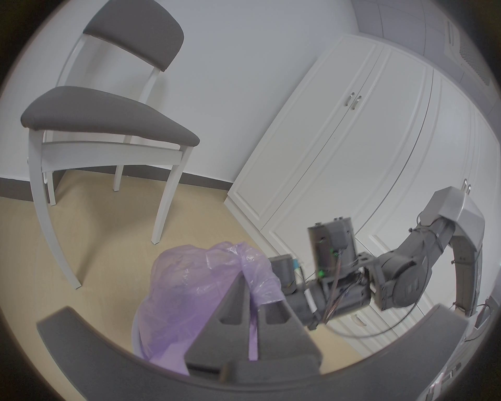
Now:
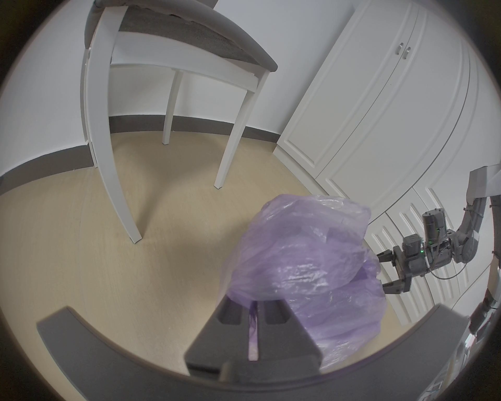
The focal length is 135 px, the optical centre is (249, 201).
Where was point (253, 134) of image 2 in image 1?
[206, 183]
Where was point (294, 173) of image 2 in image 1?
[242, 224]
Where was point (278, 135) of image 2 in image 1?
[230, 184]
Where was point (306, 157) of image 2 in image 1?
[252, 210]
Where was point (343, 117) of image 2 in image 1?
[286, 172]
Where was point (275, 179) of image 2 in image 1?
[219, 232]
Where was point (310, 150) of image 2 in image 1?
[256, 203]
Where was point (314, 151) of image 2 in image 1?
[259, 204]
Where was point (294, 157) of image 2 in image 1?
[242, 209]
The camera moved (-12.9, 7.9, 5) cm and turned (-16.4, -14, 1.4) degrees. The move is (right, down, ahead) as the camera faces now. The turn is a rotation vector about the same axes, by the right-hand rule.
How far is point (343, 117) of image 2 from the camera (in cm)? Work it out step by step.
Match in image 1: (286, 172)
Lens distortion: too large to triangulate
Estimated depth ≈ 56.6 cm
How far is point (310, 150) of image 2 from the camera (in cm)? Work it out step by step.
Match in image 1: (256, 203)
Lens distortion: too large to triangulate
Estimated depth ≈ 76.3 cm
